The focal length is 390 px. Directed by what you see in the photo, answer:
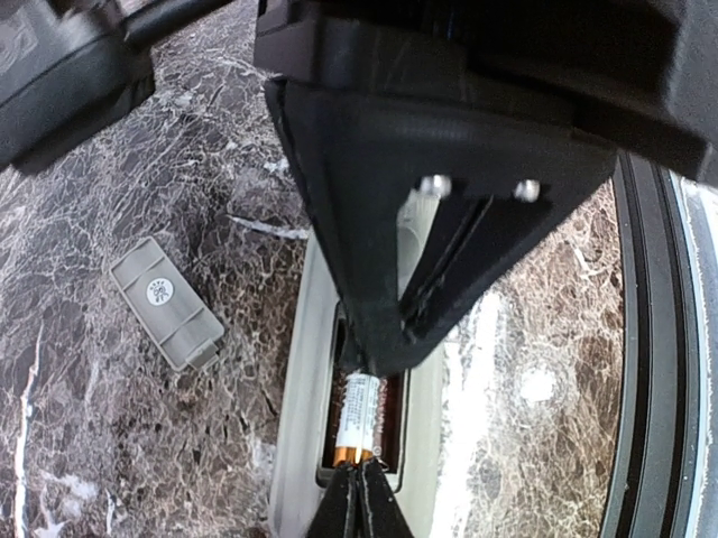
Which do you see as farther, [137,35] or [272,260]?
[272,260]

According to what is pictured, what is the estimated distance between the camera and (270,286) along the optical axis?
5.58 inches

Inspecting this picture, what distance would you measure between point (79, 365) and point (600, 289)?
0.735ft

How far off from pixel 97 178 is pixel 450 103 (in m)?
0.181

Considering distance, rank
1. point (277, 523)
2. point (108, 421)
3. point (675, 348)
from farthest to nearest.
point (675, 348)
point (108, 421)
point (277, 523)

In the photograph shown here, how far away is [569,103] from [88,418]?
0.169 m

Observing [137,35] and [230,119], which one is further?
[230,119]

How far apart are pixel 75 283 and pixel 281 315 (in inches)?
3.65

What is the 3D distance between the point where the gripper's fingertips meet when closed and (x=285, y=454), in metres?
0.023

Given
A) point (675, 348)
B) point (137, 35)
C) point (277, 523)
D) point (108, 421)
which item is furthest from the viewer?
point (675, 348)

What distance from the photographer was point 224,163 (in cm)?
16.6

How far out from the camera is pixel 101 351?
0.125m

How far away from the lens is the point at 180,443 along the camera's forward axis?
0.114 m

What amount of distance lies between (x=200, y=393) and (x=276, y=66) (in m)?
0.107

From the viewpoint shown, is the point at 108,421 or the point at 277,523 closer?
the point at 277,523

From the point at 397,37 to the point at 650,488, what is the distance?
186 millimetres

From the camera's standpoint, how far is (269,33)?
67mm

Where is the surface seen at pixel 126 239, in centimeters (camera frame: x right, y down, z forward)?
(-9.6, -1.3, 14.6)

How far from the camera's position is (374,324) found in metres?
0.084

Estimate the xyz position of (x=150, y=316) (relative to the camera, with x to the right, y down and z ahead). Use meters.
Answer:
(-0.075, 0.017, 0.131)

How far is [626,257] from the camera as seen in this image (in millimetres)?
159

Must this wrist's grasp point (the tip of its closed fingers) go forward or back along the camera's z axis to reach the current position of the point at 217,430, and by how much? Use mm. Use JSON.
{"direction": "forward", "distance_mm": 25}

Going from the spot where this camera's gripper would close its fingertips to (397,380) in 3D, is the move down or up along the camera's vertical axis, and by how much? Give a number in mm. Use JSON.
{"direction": "up", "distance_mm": 22}

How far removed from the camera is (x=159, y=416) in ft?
0.384

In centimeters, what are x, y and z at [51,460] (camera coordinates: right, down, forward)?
(-11.4, 7.2, 10.3)

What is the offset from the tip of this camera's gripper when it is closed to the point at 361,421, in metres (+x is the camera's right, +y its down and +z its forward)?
(0.001, -0.013, 0.007)

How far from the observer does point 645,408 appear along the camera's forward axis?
127mm
